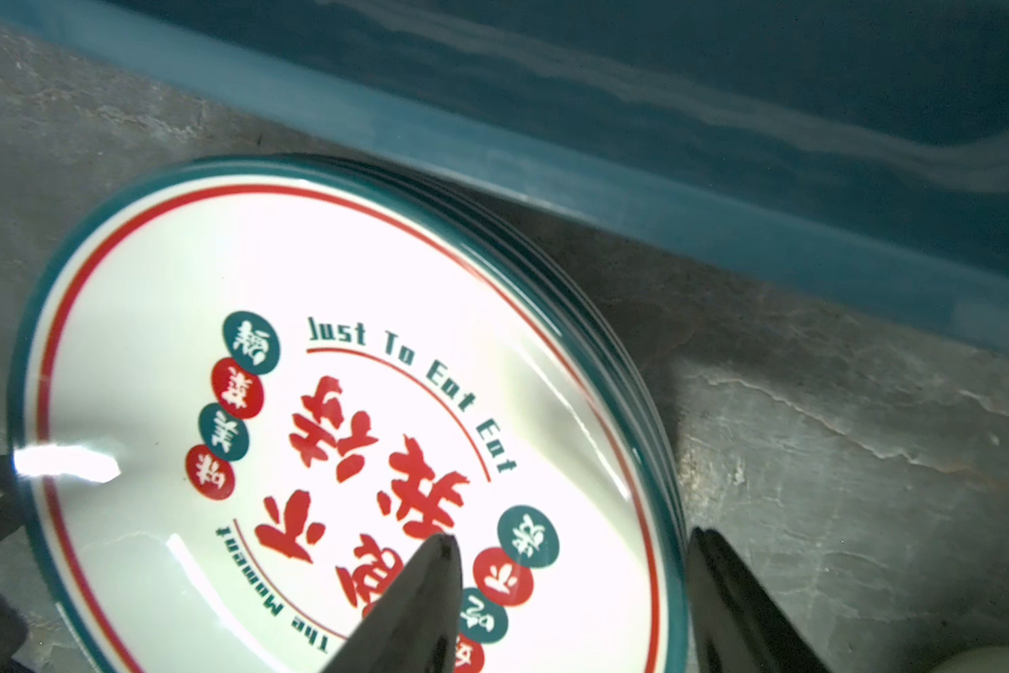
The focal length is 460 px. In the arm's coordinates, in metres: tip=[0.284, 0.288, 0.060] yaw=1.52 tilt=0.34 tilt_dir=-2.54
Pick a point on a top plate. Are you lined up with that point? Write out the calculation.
Top plate: at (330, 393)
Where the gripper would land: (581, 498)
Offset right in the picture ≈ -0.076 m
Offset up in the picture ≈ 0.016 m
Picture right, in the arm's axes = (cos(yaw), sin(yaw)) = (cos(1.52), sin(1.52)) = (0.051, 0.999)
Picture up, in the arm's axes = (-sin(yaw), cos(yaw)) = (-0.999, 0.051)
Move = offset right · picture right + offset up · picture up = -0.076 · (0.051, 0.999) + 0.016 · (-0.999, 0.051) = (-0.020, -0.075) m
New position = tip + move = (0.284, 0.288) + (-0.020, -0.075) = (0.264, 0.213) m
Distance to move = √((-0.020)² + (-0.075)²) = 0.078 m
Lined up (within 0.02 m)? 0.078 ≥ 0.02, so no
